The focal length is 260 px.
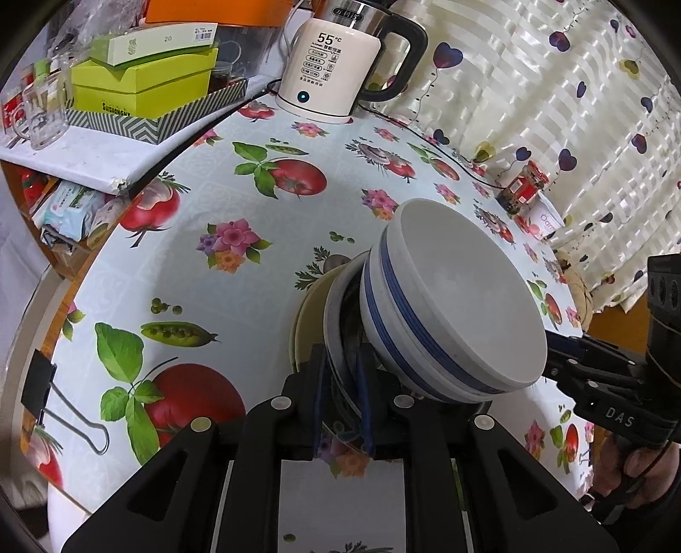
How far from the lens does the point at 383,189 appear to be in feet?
1.05

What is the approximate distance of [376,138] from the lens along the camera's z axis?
1.375 ft

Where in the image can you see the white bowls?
(459, 306)

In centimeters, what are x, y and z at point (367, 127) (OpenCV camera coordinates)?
(5.5, -30.2, 43.4)

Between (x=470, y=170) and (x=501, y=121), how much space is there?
6.44 inches

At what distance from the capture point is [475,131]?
492 millimetres

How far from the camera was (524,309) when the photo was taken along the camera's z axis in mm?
131

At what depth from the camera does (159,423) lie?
11.7 cm

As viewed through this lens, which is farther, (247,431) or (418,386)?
(418,386)

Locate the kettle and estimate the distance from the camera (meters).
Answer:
(332,68), 0.296 meters

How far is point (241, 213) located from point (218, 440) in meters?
0.20

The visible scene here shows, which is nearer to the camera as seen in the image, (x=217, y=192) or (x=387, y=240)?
(x=387, y=240)

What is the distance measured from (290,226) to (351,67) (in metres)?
0.30

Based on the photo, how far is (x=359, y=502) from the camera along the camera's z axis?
0.435 ft

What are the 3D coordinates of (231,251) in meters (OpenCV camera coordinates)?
(-0.086, -0.027, 0.197)

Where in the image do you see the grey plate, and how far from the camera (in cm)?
(336,323), 12.3 cm

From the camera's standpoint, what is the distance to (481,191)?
48.9 centimetres

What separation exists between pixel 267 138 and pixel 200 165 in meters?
0.11

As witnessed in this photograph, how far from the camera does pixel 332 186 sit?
284 millimetres

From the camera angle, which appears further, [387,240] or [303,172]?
[303,172]
